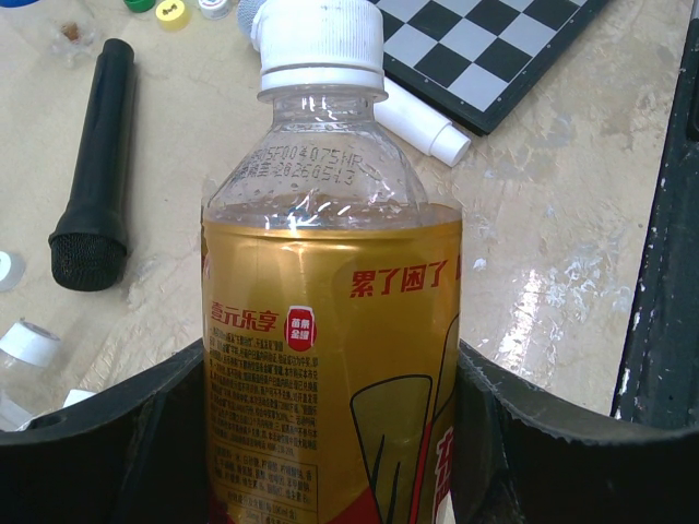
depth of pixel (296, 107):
97 millimeters
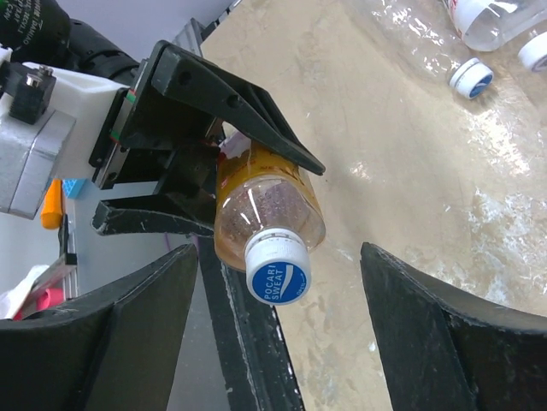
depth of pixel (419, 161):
354 millimeters
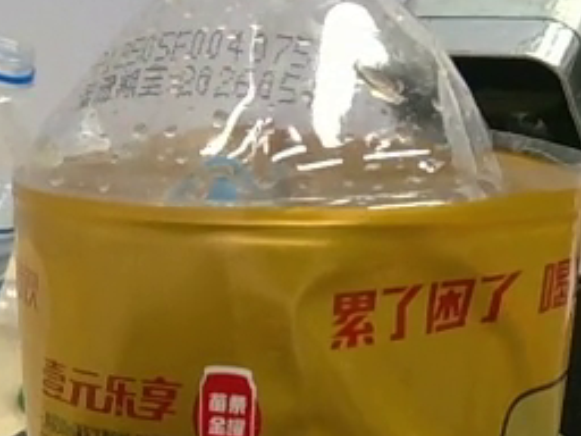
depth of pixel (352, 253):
83 millimeters
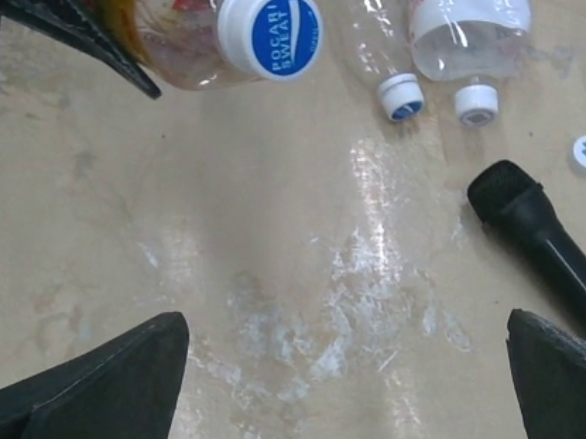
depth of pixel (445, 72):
426 millimeters
